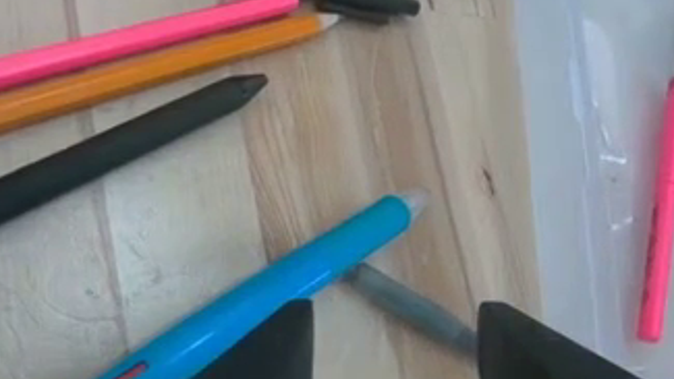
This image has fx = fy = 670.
(1) distance from camera to pixel x=218, y=377? I need it in inches. Tell me briefly.
Solution: From the viewpoint of this photo, pixel x=218, y=377 is 3.0 inches away.
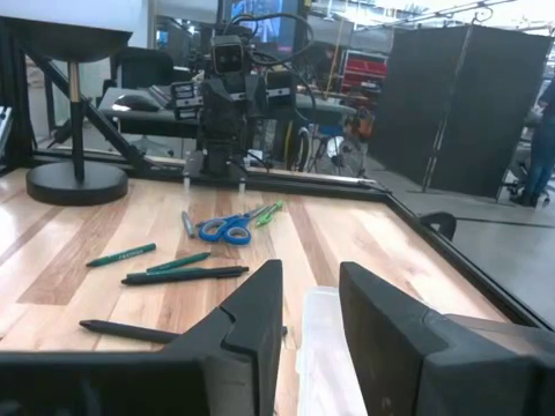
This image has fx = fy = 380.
(2) distance from camera to pixel x=512, y=34? I need it in inches. Tell me briefly.
Solution: From the viewpoint of this photo, pixel x=512, y=34 is 141.9 inches away.
